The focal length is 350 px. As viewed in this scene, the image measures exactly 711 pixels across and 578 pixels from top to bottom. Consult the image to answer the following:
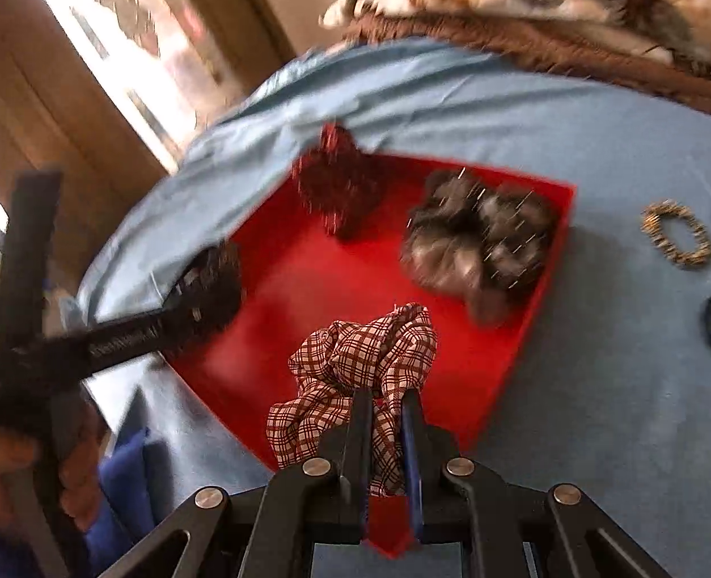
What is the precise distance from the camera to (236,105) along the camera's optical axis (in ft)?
3.203

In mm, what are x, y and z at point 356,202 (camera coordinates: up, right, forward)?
(65, 1, 259)

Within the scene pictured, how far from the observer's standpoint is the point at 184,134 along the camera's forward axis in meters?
0.898

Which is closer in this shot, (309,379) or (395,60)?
(309,379)

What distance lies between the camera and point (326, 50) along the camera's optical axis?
697mm

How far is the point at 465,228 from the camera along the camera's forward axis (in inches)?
7.63

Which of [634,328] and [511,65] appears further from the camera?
[511,65]

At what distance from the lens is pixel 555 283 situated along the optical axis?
19.4 cm

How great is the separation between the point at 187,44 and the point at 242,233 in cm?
94.2

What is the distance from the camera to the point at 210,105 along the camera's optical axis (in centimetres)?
91.8

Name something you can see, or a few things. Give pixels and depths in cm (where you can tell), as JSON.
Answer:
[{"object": "gold bracelet", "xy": [676, 232]}, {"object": "red-and-white plaid scrunchie", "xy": [352, 358], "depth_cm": 13.0}]

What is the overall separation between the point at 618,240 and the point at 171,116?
43.14 inches

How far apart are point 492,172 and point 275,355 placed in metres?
0.197

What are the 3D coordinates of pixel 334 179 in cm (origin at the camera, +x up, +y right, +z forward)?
(7.9, -1.6, 24.4)

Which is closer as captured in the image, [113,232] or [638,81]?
[638,81]

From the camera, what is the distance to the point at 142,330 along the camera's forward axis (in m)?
0.130

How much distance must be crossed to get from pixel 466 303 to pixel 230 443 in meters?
0.167

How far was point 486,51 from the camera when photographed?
1.336 ft
